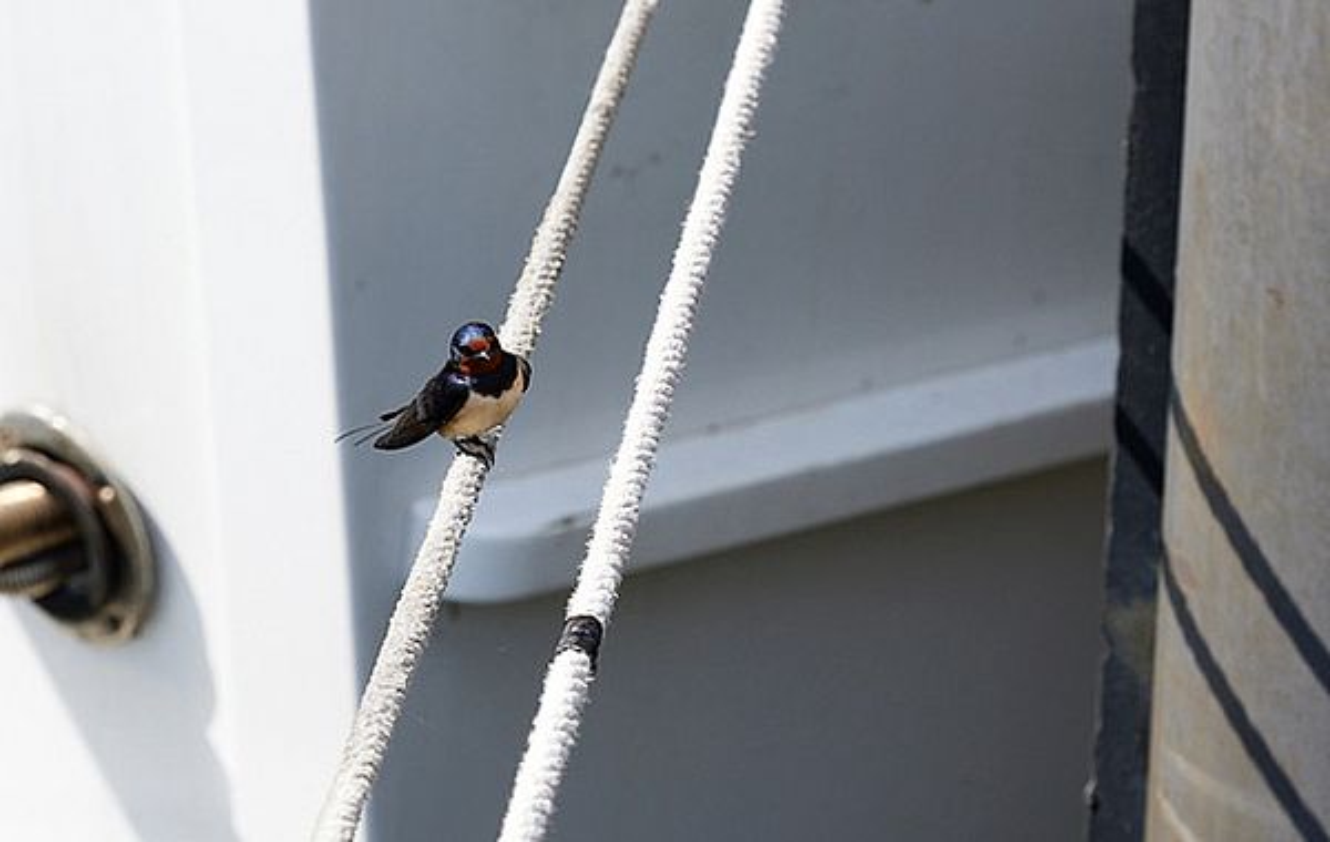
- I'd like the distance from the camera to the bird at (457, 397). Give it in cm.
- Close to 259 centimeters.
